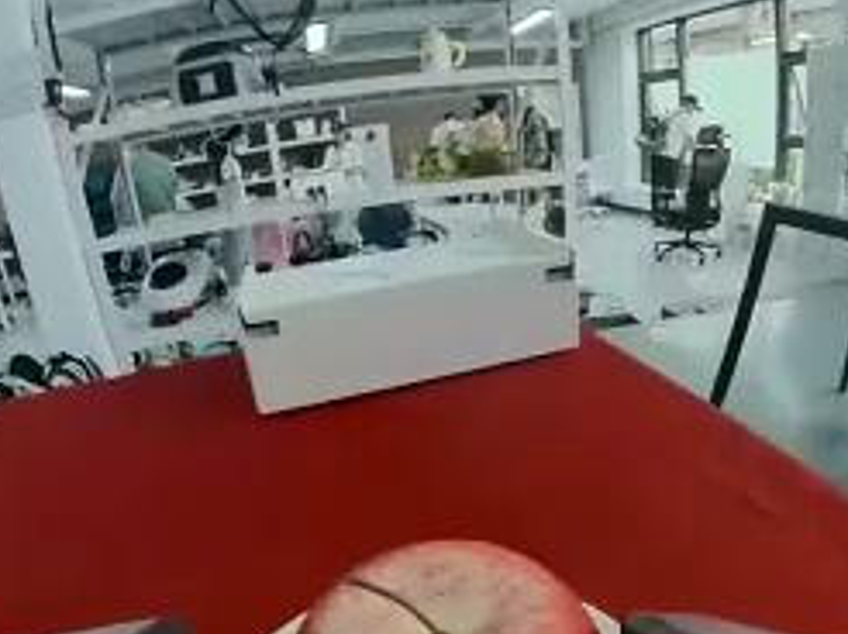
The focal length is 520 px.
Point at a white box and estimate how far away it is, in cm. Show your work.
Location: (367, 322)
Edges: (243, 347), (574, 279)
Size in pixels = sqrt((574 - 243)^2 + (347 - 279)^2) = 338 px
Real size ≈ 24.4 cm
Depth = focal length * real size / size in pixels = 520 * 24.4 / 338 = 37.5 cm
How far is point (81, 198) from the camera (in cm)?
178.8
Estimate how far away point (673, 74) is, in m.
4.950
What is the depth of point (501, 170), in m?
2.066
